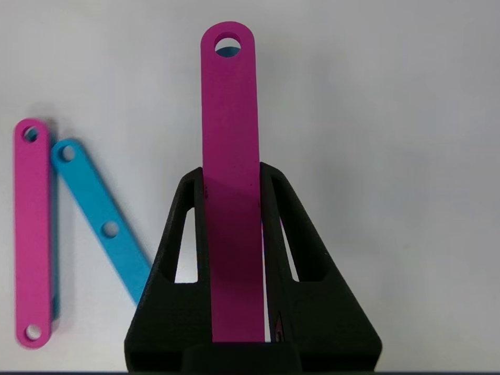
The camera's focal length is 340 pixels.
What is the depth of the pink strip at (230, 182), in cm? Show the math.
True size ≈ 2.0 cm
Opposite edges: (204, 183), (259, 181)
Size in pixels = √((259 − 204)² + (183 − 181)²) = 55 px
Depth = focal length × true size ÷ size in pixels = 340 × 2.0 ÷ 55 = 12.4 cm
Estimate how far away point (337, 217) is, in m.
0.20
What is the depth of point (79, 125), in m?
0.20
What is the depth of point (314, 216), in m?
0.20
